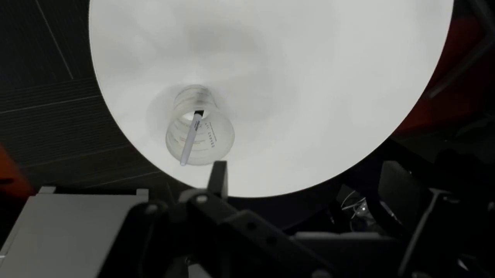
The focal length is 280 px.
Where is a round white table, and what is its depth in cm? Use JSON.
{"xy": [309, 96], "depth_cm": 51.8}
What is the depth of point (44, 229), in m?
1.066
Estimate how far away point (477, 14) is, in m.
1.474
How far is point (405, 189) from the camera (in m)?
0.134
